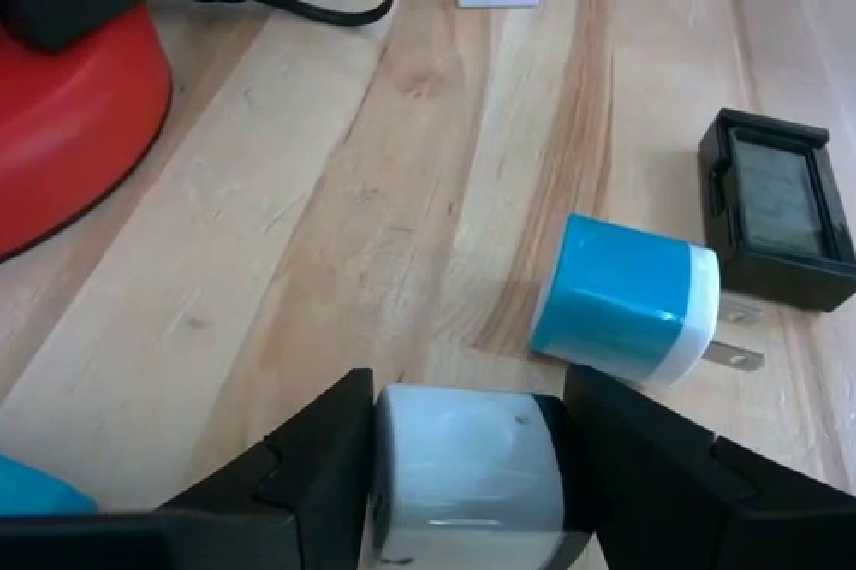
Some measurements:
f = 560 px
To tow the flat black block at pixel x=779, y=206 farther from the small white cube at pixel x=459, y=471, which way should the robot drag it, left or right?
right

If y increases upward from the bottom of the image, is the y of the flat black block at pixel x=779, y=206 minus the y of the small white cube at pixel x=459, y=471 positive or negative?
positive

